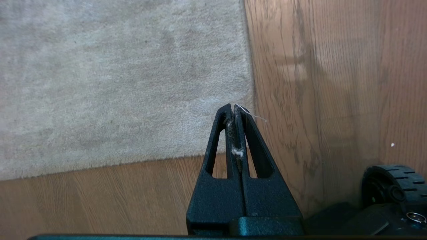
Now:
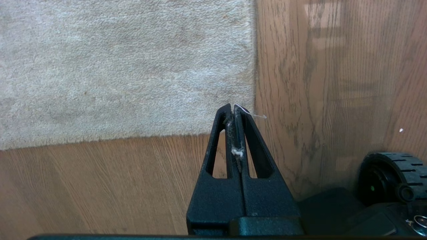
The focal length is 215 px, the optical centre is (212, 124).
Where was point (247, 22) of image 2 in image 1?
[244, 58]
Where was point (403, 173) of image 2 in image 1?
[397, 180]
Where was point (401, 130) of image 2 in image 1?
[392, 144]
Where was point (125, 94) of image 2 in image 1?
[144, 121]
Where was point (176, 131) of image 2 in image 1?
[188, 152]
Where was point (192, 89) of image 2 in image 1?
[201, 114]
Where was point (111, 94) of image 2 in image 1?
[132, 121]
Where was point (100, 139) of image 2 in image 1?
[120, 163]
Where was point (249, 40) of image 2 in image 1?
[246, 72]
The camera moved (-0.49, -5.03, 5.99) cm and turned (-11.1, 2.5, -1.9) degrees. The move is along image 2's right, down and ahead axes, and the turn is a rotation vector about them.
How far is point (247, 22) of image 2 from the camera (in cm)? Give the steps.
Same point in image 1: (244, 58)
Lens distortion: small
With the camera's turn undone = (244, 58) rotated by (11.1, -2.5, 1.9) degrees = (240, 11)
Parallax in y = 11 − 22 = -11 px
Pixels from centre = 11 − 124 = -113 px
Depth = (focal length × move down − pixels from centre × move ahead) / parallax = (215 × (-5.03) − (-113) × 5.99) / (-11) = (-1081.45 − (-676.87)) / (-11) = -404.58 / (-11) = 36.8 cm
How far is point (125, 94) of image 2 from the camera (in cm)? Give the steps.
Same point in image 1: (144, 121)
Lens distortion: small
With the camera's turn undone = (144, 121) rotated by (11.1, -2.5, 1.9) degrees = (133, 76)
Parallax in y = 76 − 94 = -18 px
Pixels from centre = 76 − 124 = -48 px
Depth = (focal length × move down − pixels from centre × move ahead) / parallax = (215 × (-5.03) − (-48) × 5.99) / (-18) = (-1081.45 − (-287.52)) / (-18) = -793.93 / (-18) = 44.1 cm
